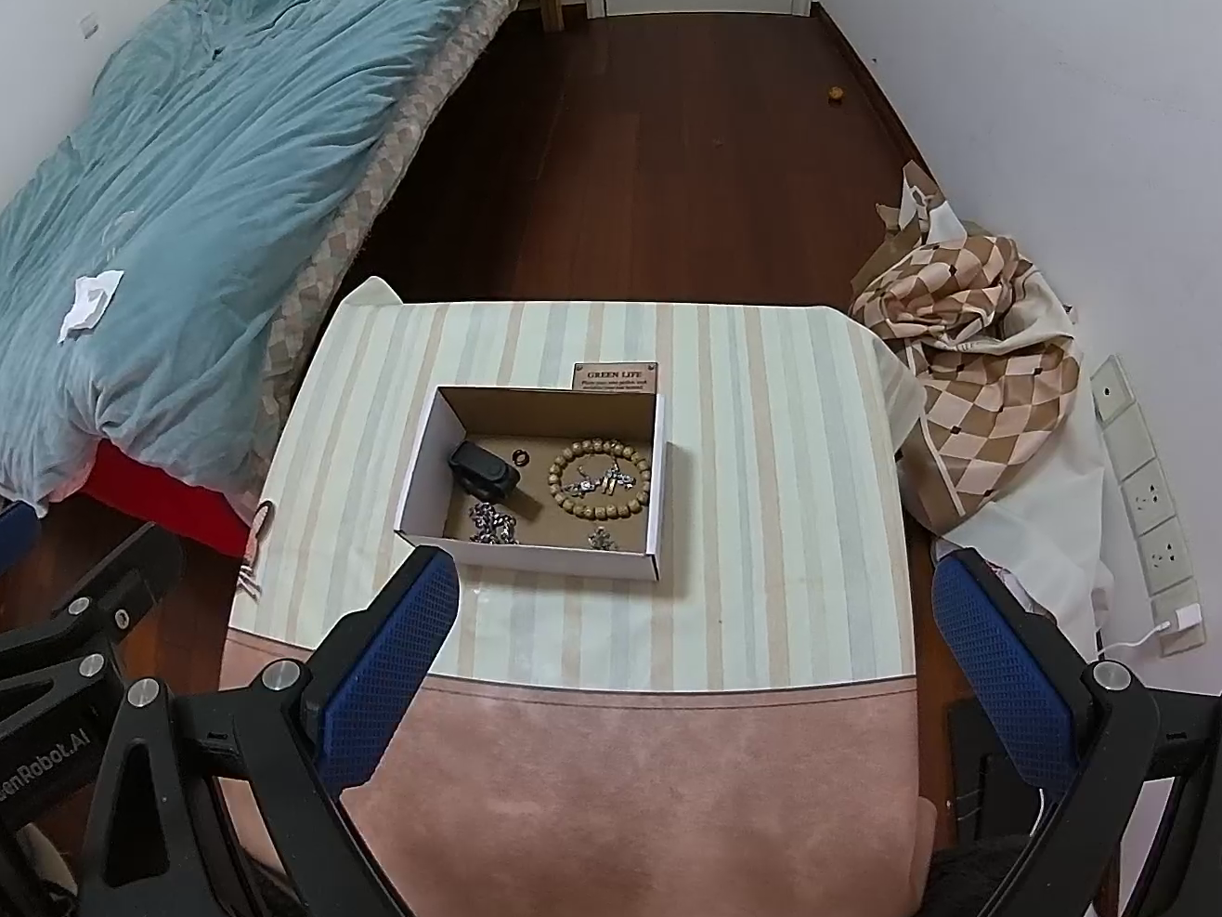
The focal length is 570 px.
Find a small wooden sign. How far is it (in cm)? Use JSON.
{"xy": [616, 374], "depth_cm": 50.0}
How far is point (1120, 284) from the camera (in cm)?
65.9
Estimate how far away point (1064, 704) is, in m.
0.058
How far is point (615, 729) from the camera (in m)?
0.341
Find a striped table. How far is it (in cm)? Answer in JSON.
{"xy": [773, 501], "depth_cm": 43.7}
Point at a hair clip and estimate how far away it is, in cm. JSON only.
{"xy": [255, 547], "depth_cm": 39.5}
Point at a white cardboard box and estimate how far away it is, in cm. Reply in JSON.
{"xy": [532, 558], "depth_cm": 36.7}
